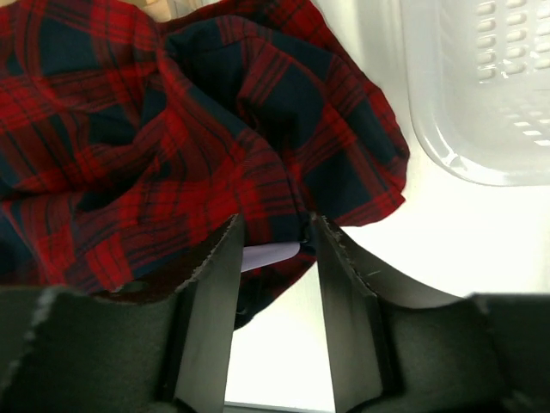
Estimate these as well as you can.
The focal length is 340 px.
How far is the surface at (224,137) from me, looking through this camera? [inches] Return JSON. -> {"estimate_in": 8.8}
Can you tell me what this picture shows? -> A dark two-fingered gripper reaches over a crumpled red and dark plaid cloth on a white surface, with a white plastic basket nearby.
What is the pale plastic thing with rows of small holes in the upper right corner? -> It looks like a white plastic basket or tray.
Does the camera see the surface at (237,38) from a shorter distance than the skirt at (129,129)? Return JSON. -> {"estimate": true}
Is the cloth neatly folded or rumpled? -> Rumpled
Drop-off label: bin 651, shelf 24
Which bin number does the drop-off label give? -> The label gives bin 651.
